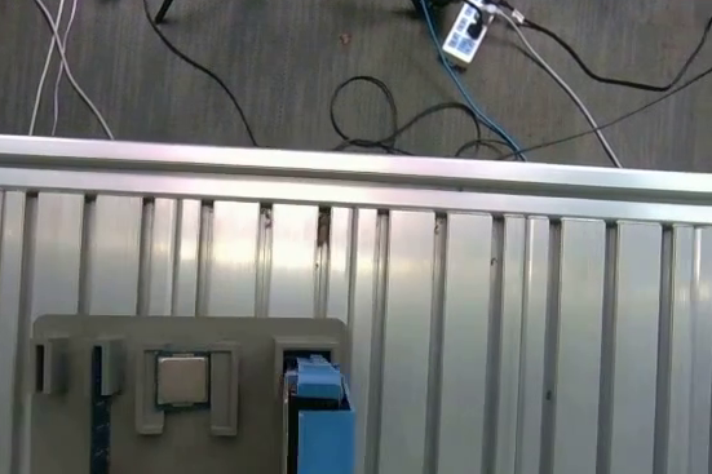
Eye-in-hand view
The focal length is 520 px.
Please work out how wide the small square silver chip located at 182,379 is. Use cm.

Around 3.2 cm, I'd say.

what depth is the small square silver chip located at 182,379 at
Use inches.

About 12.9 in from the camera.

